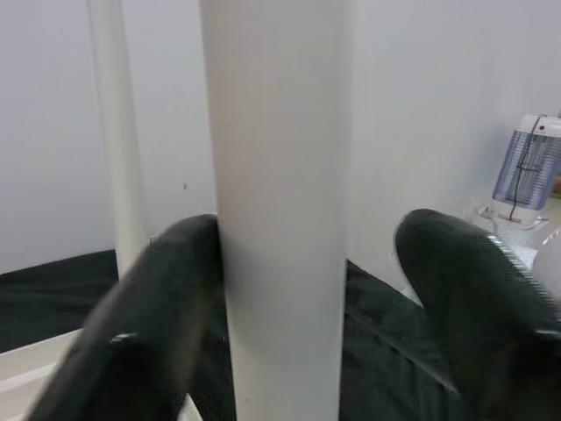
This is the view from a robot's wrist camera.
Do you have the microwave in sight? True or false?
false
